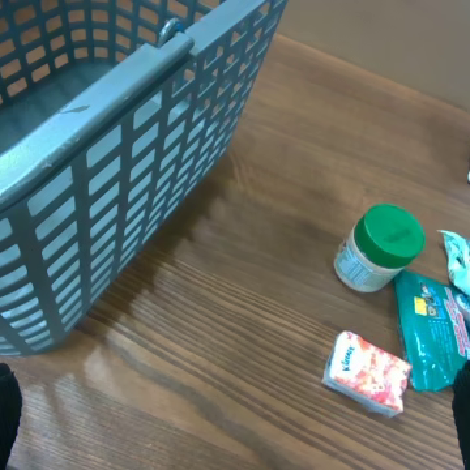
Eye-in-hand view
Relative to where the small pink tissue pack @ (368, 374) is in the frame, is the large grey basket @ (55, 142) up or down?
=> up
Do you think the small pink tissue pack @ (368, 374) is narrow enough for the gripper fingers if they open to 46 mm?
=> no
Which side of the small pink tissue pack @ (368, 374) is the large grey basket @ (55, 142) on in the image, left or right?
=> left
